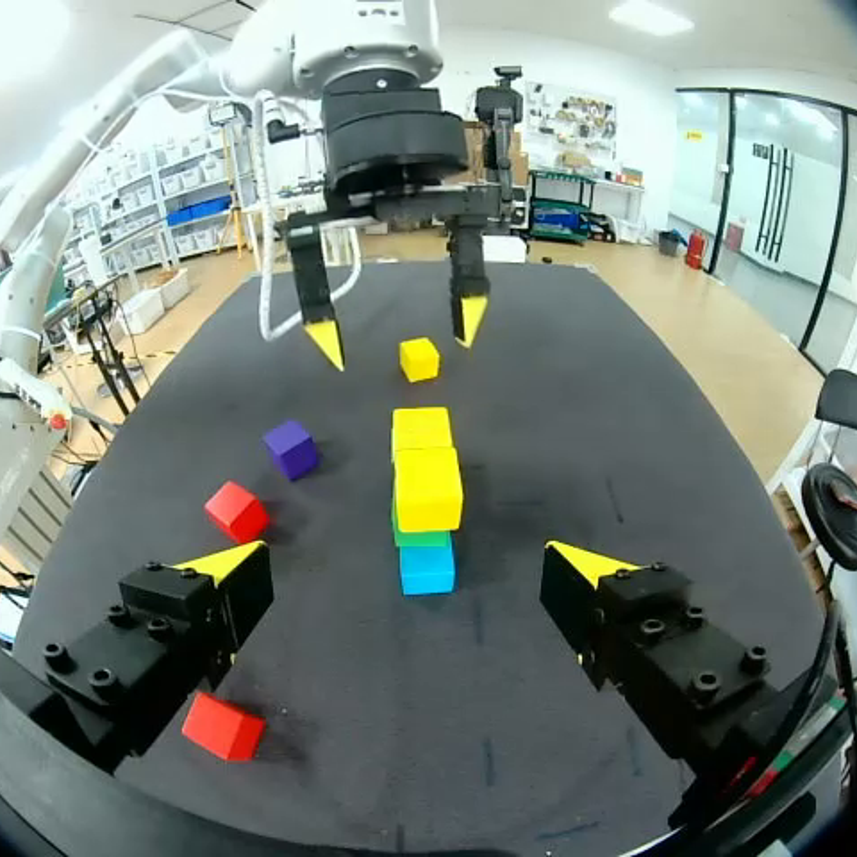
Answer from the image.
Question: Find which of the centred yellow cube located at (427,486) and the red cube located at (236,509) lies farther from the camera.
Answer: The red cube.

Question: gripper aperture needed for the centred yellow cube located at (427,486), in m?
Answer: 0.030 m.

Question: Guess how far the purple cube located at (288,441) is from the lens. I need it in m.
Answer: 0.277 m.

